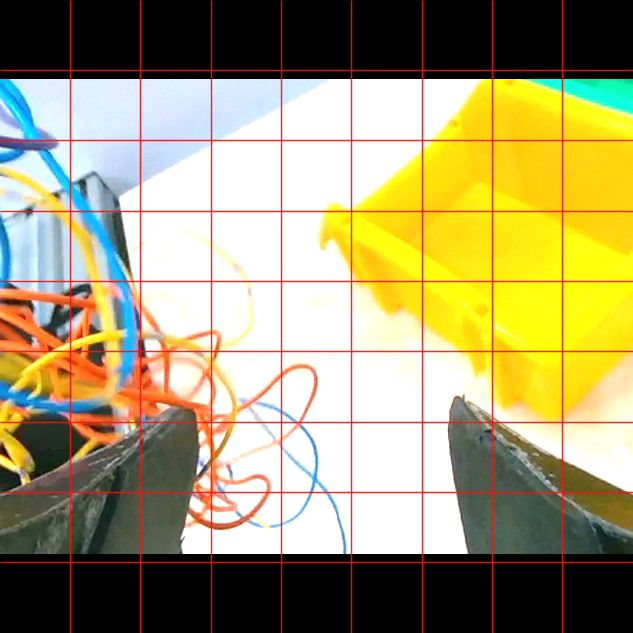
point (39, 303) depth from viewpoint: 42.9 centimetres.
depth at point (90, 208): 51.4 centimetres.
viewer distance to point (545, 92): 27.1 centimetres.
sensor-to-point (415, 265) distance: 23.9 centimetres.
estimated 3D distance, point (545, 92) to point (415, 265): 11.6 centimetres.
